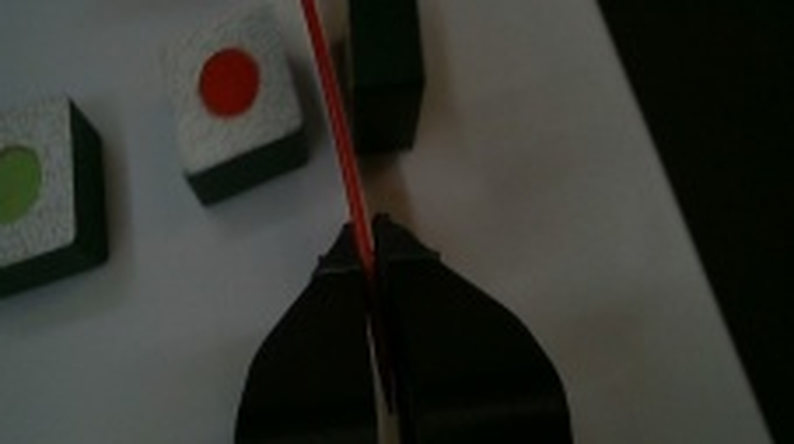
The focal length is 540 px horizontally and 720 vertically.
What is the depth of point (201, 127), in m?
0.158
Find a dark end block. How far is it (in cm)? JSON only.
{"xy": [386, 78], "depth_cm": 14.4}
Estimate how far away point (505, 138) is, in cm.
18.3
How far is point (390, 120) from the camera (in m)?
0.160
